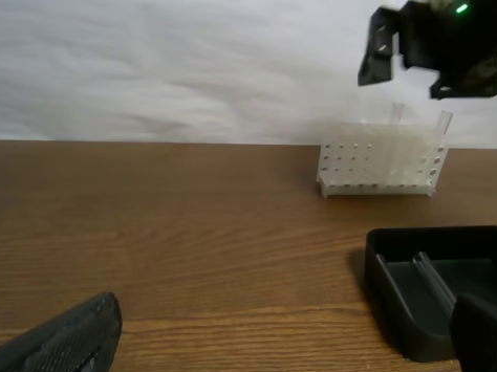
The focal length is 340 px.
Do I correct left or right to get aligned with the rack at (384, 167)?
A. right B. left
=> A
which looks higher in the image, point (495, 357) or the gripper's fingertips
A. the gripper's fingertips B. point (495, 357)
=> A
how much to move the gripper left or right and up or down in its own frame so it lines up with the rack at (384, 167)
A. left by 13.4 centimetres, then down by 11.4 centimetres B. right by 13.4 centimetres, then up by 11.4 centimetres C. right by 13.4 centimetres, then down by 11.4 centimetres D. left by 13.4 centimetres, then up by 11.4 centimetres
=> C
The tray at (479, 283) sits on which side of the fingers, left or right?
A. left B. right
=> B
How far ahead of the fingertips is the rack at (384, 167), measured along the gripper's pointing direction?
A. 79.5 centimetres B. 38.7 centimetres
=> B
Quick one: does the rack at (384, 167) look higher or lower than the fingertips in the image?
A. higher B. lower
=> A
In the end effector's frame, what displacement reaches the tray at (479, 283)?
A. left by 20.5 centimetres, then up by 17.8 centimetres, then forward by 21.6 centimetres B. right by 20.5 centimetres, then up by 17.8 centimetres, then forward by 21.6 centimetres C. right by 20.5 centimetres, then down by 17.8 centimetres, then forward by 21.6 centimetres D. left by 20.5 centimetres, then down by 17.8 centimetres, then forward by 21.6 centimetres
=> C
